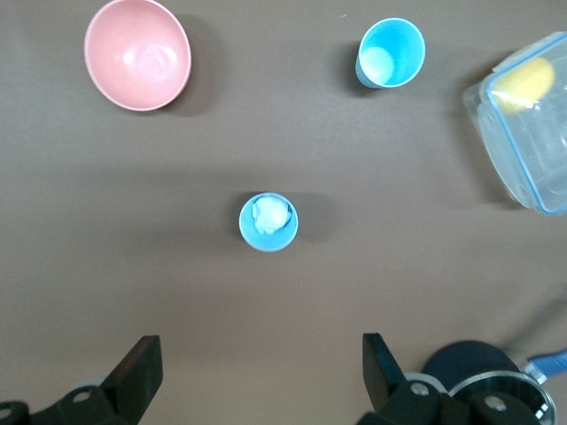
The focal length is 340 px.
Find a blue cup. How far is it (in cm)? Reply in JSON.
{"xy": [391, 57], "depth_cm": 46.5}
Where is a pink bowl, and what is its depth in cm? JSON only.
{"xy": [136, 43], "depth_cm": 45.8}
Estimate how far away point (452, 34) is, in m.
0.46
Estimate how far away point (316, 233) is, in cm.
52.7
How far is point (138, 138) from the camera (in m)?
0.50
